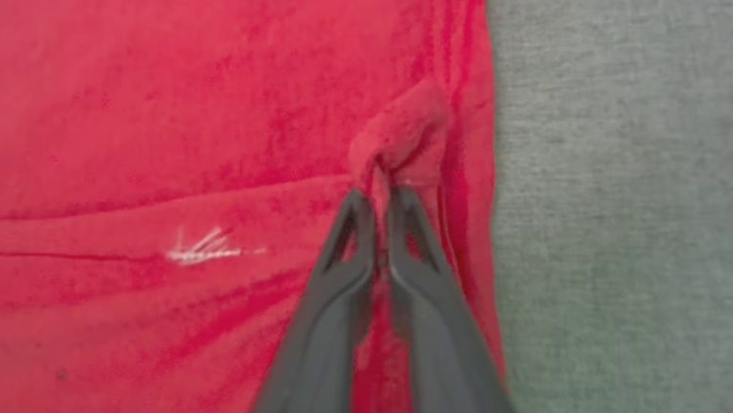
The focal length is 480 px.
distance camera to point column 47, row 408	14.0 centimeters
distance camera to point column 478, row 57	12.4 centimeters
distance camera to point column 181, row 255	13.4 centimeters
